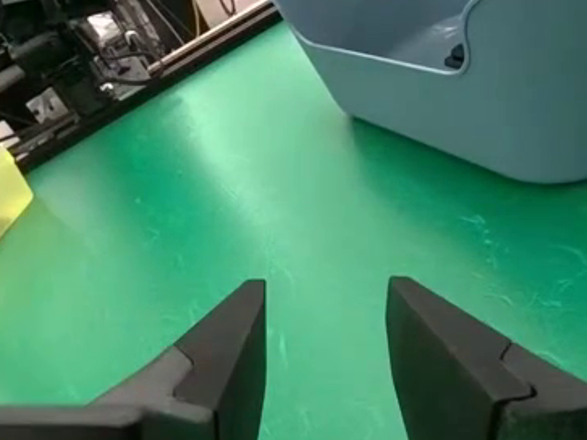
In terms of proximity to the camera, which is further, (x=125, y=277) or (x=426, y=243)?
(x=125, y=277)

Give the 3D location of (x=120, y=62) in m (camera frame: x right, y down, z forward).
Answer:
(-0.251, -0.229, 0.744)

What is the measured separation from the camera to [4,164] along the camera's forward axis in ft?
1.82

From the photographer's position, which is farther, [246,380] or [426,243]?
[426,243]

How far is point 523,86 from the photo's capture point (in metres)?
0.25

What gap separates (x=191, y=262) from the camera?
14.00 inches

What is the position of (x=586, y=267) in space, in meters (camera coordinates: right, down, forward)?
(0.129, 0.021, 0.238)

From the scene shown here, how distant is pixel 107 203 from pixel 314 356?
32.1cm

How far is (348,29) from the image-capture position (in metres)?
0.45

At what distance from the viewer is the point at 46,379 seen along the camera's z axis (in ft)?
1.05

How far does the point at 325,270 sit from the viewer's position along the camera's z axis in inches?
11.50

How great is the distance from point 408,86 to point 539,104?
0.277 ft

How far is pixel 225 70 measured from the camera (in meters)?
0.65

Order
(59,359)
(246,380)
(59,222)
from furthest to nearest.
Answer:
(59,222), (59,359), (246,380)

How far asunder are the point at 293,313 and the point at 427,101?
0.487 feet

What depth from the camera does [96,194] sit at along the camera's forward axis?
1.700 feet

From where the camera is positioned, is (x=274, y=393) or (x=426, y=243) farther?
(x=426, y=243)

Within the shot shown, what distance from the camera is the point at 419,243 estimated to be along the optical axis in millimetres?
286

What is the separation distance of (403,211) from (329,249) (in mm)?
50

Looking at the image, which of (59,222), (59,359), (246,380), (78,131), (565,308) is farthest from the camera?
(78,131)

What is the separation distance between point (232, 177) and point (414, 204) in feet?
0.55

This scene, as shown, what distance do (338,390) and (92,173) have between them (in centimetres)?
43.1

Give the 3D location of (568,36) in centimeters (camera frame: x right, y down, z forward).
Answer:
(12.1, -8.1, 23.5)
